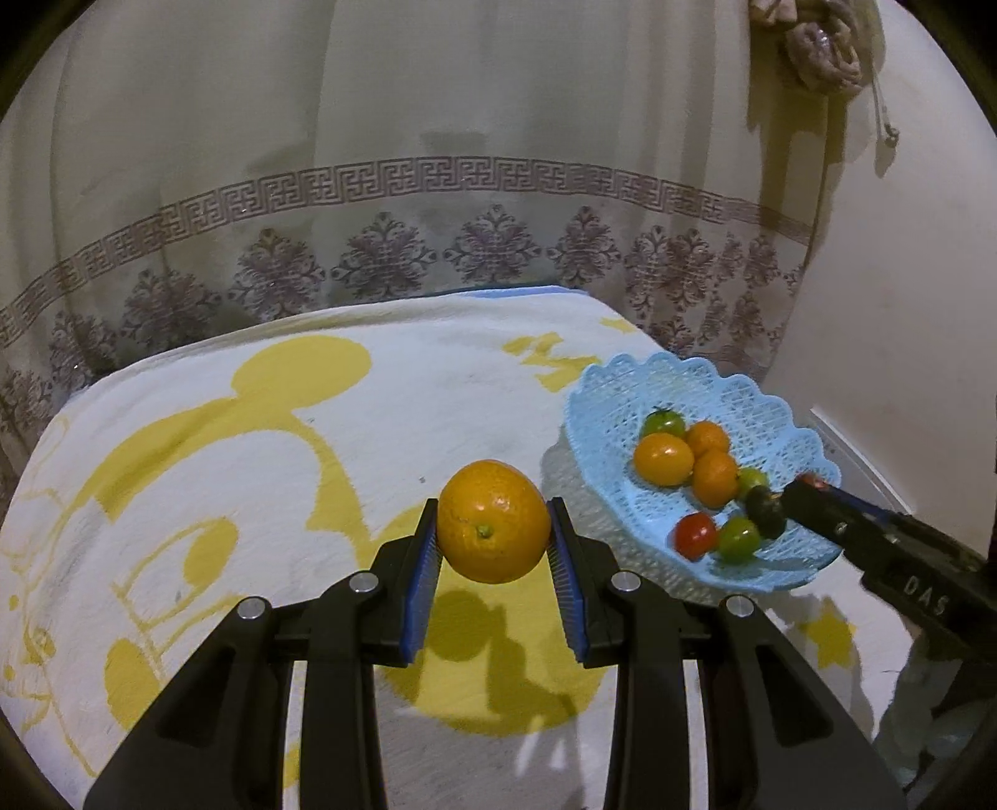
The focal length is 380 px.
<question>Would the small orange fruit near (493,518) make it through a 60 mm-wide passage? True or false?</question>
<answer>true</answer>
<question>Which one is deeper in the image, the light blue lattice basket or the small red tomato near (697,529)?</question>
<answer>the light blue lattice basket</answer>
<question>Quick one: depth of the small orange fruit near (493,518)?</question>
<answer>~93 mm</answer>
